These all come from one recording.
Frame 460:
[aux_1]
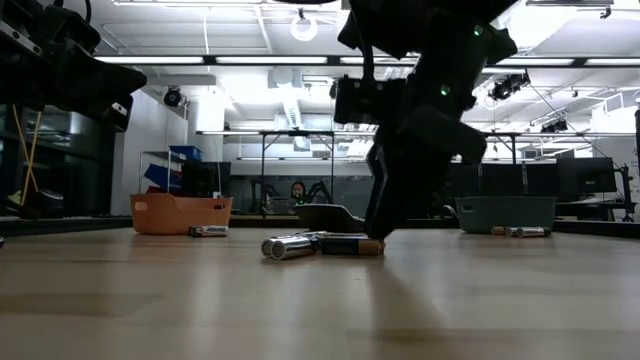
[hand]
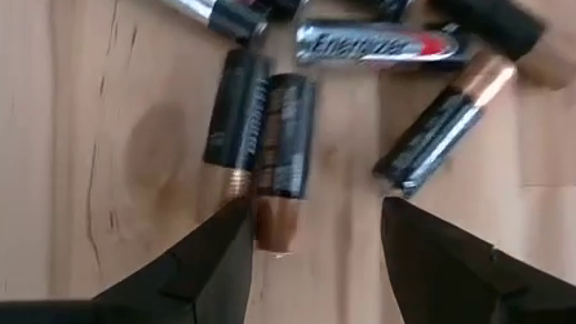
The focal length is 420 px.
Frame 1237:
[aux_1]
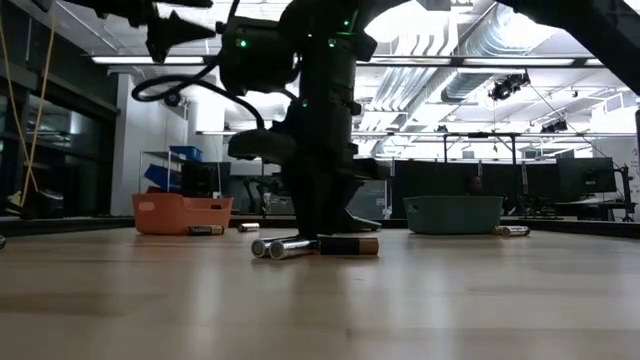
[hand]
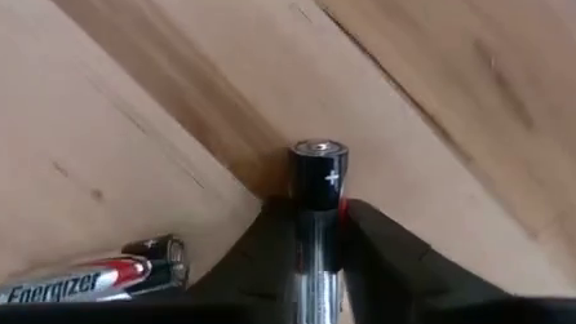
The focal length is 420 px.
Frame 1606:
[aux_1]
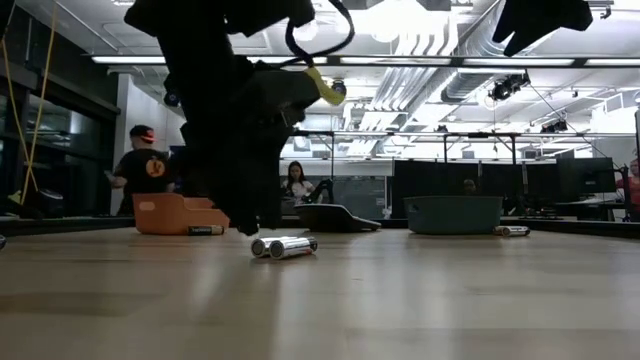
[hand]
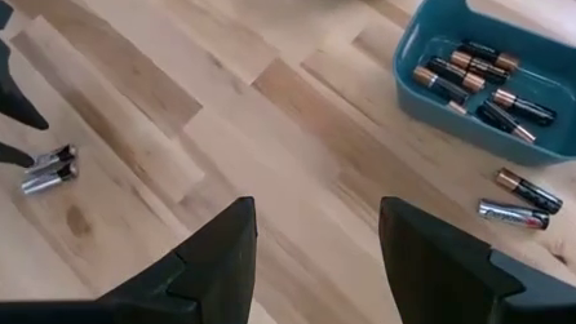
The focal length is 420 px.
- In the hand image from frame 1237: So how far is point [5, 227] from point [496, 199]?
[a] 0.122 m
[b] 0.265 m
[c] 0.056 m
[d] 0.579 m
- a
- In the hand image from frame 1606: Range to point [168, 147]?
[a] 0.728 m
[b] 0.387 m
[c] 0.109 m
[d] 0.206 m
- b
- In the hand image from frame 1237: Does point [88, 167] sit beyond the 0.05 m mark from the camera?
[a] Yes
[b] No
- a
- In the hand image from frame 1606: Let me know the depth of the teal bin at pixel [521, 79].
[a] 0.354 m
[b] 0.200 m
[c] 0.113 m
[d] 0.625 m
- a
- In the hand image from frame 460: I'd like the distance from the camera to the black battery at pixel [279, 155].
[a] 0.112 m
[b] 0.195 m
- a
